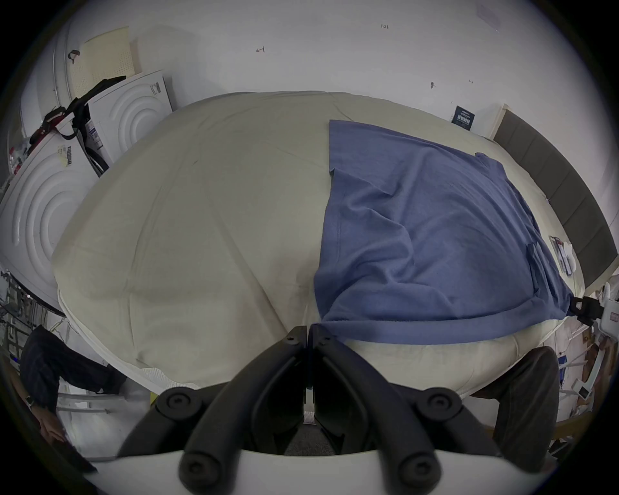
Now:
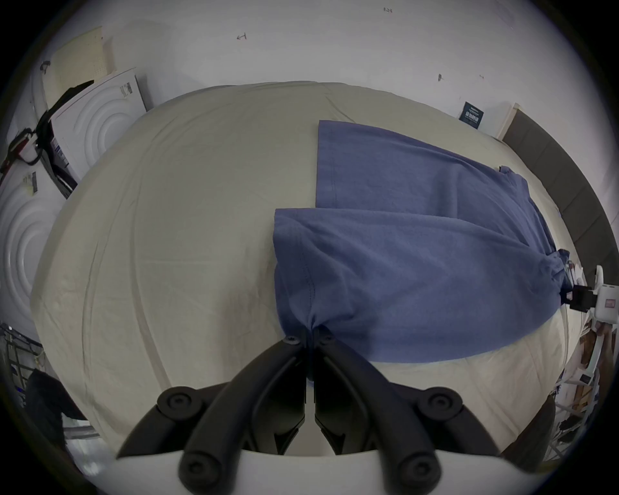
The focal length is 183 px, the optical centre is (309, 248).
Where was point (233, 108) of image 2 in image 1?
[262, 109]
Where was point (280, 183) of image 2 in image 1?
[308, 151]
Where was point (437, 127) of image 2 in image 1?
[424, 125]
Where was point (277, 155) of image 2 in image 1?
[304, 138]
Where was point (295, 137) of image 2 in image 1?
[314, 129]
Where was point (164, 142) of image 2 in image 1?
[210, 129]
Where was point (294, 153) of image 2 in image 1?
[315, 137]
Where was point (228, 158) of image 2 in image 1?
[270, 138]
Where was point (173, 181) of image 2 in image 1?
[230, 149]
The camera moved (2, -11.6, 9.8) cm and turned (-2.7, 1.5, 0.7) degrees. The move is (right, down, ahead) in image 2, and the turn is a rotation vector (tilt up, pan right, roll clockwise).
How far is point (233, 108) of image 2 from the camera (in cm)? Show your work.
In image 1: (262, 109)
Lens distortion: too large to triangulate
Depth by eye ≈ 33.2 cm
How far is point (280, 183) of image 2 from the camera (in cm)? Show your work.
In image 1: (308, 151)
Lens distortion: too large to triangulate
Depth by eye ≈ 19.3 cm
